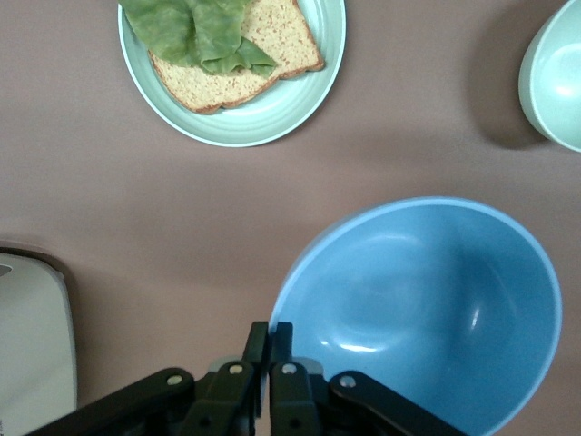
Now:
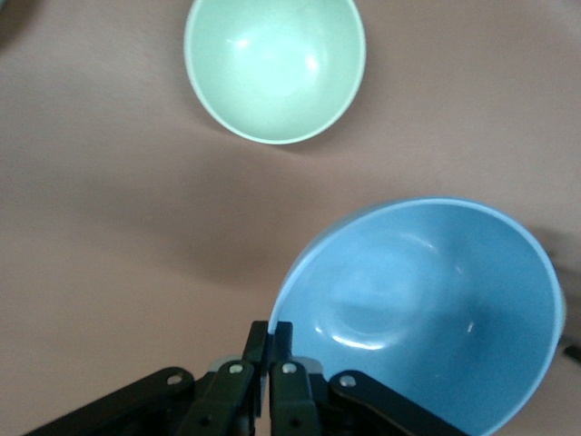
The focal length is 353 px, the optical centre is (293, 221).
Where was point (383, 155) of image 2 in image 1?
out of view
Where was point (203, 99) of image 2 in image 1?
[544, 127]
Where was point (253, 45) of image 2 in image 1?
[550, 61]
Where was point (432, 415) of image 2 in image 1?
on the gripper
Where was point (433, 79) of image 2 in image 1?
out of view
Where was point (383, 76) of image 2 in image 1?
out of view
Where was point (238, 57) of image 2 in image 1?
[538, 77]
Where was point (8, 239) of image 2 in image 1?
hidden
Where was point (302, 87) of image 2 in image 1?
out of view
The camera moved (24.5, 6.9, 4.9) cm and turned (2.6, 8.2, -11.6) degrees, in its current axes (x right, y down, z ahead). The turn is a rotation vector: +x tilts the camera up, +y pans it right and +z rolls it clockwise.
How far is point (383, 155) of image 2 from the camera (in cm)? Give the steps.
In image 1: out of view, so can't triangulate
Depth ≈ 34.2 cm
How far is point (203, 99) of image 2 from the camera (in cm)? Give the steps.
In image 1: (544, 127)
Lens distortion: small
Corrected for the turn = (544, 127) rotated by (-2.6, -8.2, 11.6) degrees = (484, 194)
Parallax in x = 484 − 203 = 281 px
Pixels from centre = 484 − 293 = 191 px
Depth = (focal length × move right − pixels from centre × move ahead) / parallax = (353 × 24.5 − 191 × 4.9) / 281 = (8648.5 − 935.9) / 281 = 7712.6 / 281 = 27.4 cm
